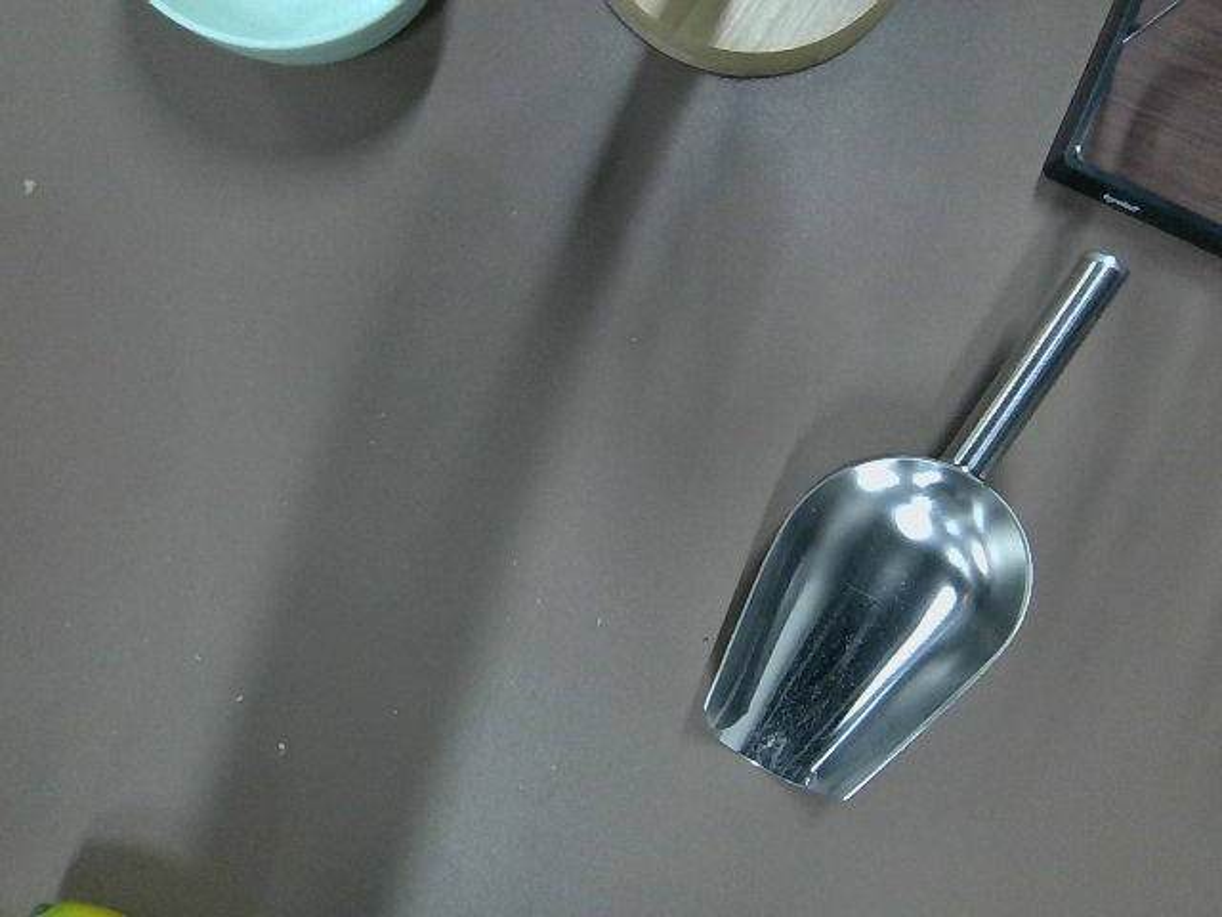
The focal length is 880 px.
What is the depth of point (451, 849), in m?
0.370
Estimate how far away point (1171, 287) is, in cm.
37.9
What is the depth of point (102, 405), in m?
0.367
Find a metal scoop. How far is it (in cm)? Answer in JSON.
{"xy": [892, 583], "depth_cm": 35.2}
